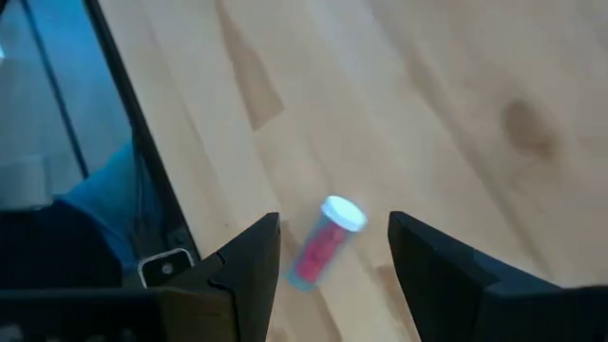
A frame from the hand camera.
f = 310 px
How do I reposition the tool tip sideways and up or down so it's aimed at the bottle at (323,244), in cm?
Answer:
0.3 centimetres to the left, 5.7 centimetres down.
What is the remaining forward travel for the fingers to reach the bottle at (323,244), in cm?
Answer:
7.2 centimetres.
